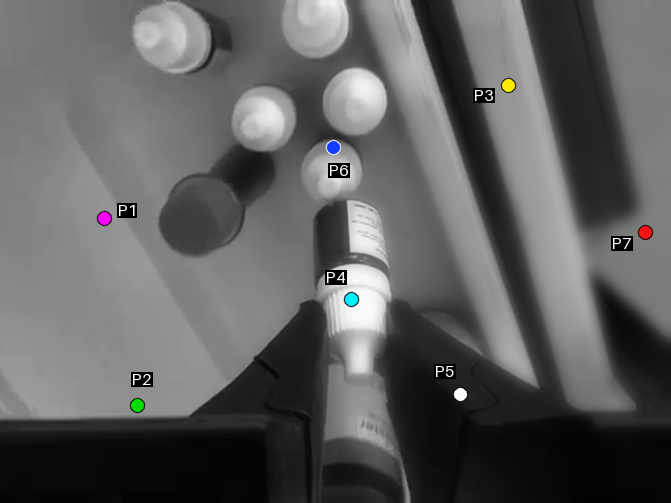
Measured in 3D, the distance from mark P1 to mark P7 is 116.4 centimeters.
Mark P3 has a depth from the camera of 14.9 centimeters.
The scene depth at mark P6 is 12.2 centimeters.
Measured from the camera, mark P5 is 6.6 centimeters away.
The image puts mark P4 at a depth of 10.1 centimeters.
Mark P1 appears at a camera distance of 17.6 centimeters.
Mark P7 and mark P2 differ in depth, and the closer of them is mark P2.
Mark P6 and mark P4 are 4.4 centimeters apart.
